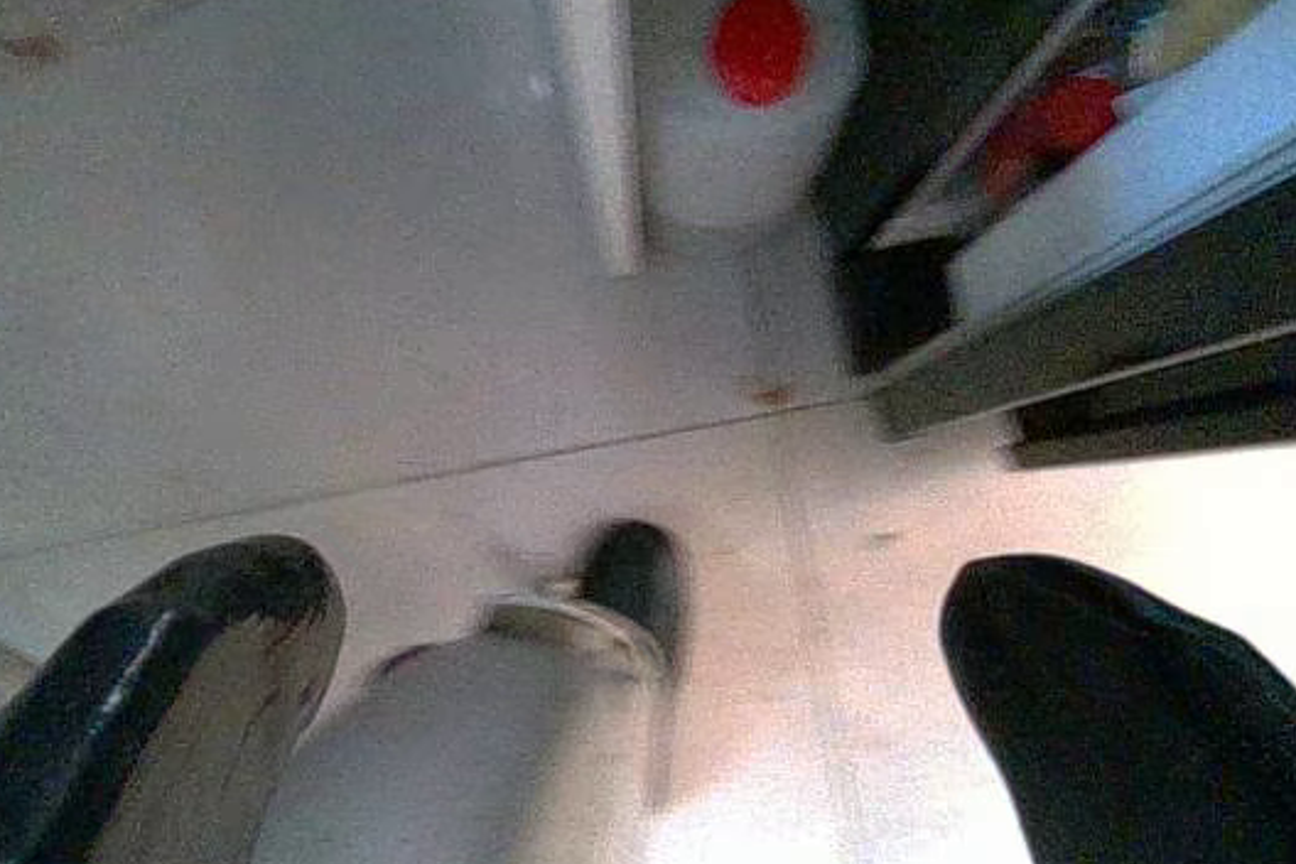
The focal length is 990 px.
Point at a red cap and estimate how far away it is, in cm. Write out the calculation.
Position in the image: (752, 47)
Endpoints: (708, 49), (811, 49)
Size in pixels = 811 - 708 = 103 px
True size: about 4.2 cm
Depth = focal length * true size / size in pixels = 990 * 4.2 / 103 = 40.4 cm
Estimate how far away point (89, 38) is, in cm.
67.2
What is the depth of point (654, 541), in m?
0.604
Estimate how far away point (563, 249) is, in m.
0.627
